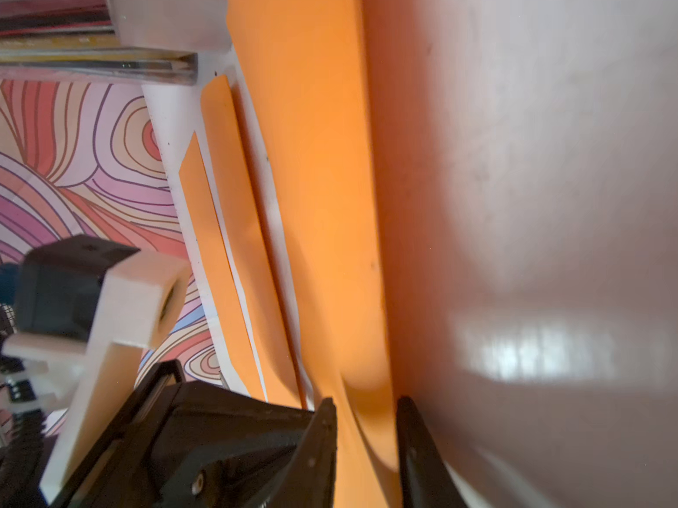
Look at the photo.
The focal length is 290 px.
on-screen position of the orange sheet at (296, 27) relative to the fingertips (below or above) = above
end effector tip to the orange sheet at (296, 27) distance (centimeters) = 11
